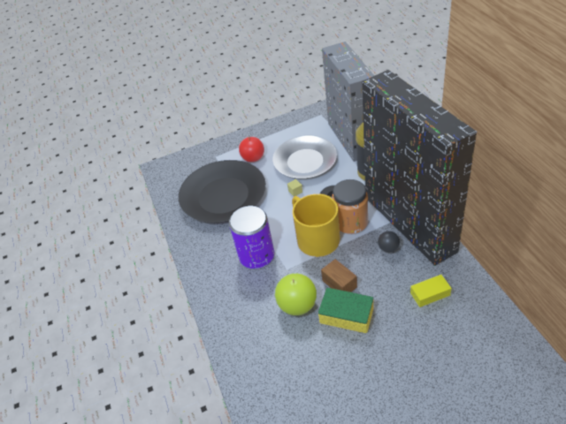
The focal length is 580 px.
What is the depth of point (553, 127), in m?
1.279
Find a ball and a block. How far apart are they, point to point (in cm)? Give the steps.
Ball: at (388, 241), depth ≈ 110.0 cm
Block: at (430, 291), depth ≈ 103.0 cm
Difference across the image ≈ 10.5 cm
Depth difference = 110.0 - 103.0 = 7.0 cm
Total distance = sqrt(difference across the image^2 + depth difference^2) = sqrt(10.5^2 + 7.0^2) = 12.6 cm
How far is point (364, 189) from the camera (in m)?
1.120
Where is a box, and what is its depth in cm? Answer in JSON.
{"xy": [416, 164], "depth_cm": 98.4}
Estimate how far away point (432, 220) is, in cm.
102.4
